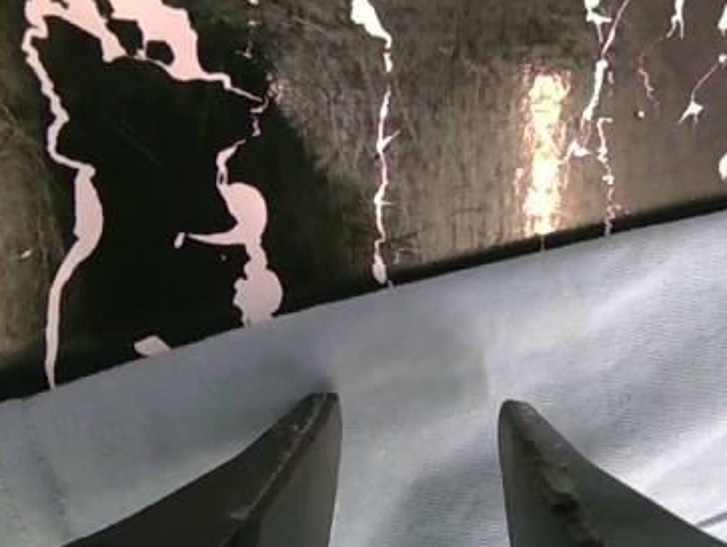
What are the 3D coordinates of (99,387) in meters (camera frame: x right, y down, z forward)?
(-0.045, 0.020, 0.136)

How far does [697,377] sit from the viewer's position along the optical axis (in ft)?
0.577

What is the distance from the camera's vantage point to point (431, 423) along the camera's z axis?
0.525 feet

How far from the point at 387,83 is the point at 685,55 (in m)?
0.063

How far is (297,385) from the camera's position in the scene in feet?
0.485

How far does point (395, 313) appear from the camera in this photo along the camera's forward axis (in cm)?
15.0

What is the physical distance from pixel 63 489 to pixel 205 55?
7.7 cm

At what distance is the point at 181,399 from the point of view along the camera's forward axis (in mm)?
141

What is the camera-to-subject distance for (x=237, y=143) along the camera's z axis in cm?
13.3

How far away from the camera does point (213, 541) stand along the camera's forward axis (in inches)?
3.15

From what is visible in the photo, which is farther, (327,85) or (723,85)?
(723,85)

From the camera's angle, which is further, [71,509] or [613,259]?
[613,259]

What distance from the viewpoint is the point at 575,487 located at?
96 mm

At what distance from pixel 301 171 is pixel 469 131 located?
0.106 ft

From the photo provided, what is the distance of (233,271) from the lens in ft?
0.457

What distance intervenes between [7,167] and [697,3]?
12.8 cm

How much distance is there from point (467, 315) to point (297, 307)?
0.113 feet

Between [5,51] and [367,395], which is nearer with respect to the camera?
[5,51]

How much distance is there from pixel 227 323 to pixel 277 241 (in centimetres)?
1.7

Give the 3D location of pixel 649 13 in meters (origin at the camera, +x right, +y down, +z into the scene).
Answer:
(0.055, -0.050, 0.149)

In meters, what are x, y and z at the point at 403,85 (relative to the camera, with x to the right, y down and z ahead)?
(0.007, -0.033, 0.138)

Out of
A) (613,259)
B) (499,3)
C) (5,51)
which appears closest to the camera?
(5,51)

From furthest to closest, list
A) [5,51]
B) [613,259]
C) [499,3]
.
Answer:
[613,259] → [499,3] → [5,51]
